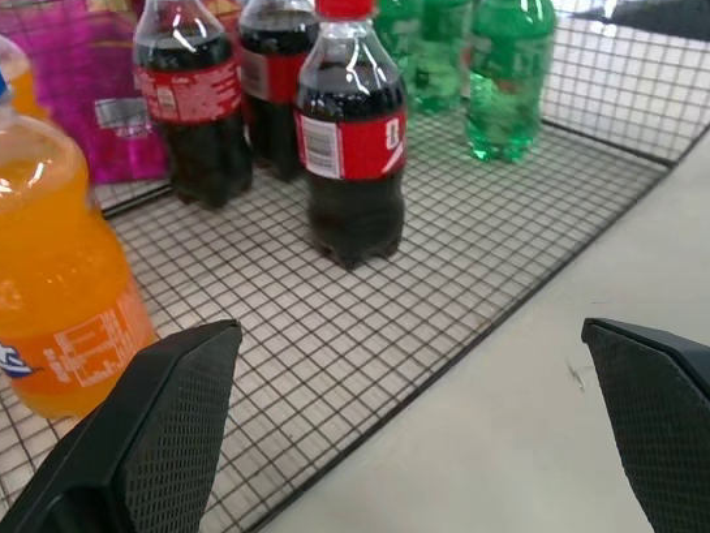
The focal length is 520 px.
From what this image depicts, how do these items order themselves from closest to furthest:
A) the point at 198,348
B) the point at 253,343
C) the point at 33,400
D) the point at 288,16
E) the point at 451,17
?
the point at 198,348 < the point at 33,400 < the point at 253,343 < the point at 288,16 < the point at 451,17

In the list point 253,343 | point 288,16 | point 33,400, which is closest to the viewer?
point 33,400

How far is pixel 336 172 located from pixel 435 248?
0.096 m

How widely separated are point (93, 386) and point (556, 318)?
23.1 centimetres

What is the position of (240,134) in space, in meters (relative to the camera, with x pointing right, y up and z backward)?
(-0.076, 0.088, -0.348)

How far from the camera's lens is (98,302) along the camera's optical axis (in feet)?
0.661

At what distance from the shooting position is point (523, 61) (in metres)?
0.364

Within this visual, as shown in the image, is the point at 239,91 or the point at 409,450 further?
the point at 239,91

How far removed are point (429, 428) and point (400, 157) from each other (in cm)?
14.3

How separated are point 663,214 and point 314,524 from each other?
31.3cm

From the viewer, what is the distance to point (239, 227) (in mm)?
359

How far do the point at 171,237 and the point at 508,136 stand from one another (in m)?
0.264

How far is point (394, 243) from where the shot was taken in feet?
1.038

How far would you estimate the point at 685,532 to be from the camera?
0.230 feet

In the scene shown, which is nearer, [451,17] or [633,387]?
[633,387]

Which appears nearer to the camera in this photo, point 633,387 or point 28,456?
point 633,387

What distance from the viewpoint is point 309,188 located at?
11.57 inches

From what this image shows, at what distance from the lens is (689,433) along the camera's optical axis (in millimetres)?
69

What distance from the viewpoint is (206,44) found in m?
0.305

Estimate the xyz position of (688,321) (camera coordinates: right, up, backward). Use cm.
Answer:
(18.2, -3.0, -27.3)

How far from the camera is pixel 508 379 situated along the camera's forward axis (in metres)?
0.248

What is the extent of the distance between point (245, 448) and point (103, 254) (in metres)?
0.101

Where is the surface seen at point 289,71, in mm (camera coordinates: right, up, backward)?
(-42, 127, -338)
